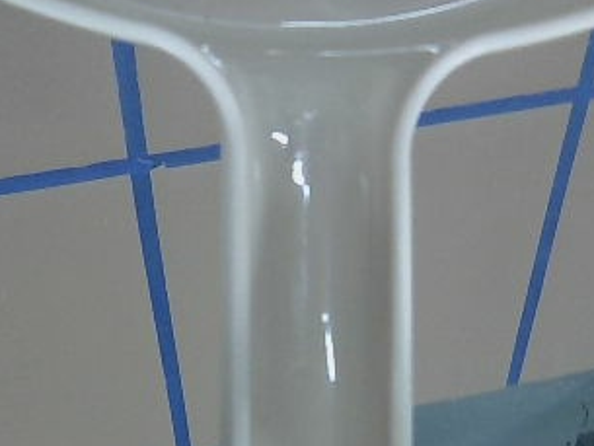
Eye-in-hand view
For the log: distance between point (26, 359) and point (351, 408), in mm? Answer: 387
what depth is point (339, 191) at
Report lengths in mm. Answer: 155
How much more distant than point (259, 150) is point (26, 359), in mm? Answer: 343
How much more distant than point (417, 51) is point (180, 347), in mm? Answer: 368
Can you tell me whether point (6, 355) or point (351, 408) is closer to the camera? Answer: point (351, 408)
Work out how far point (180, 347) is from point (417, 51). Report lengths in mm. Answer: 391
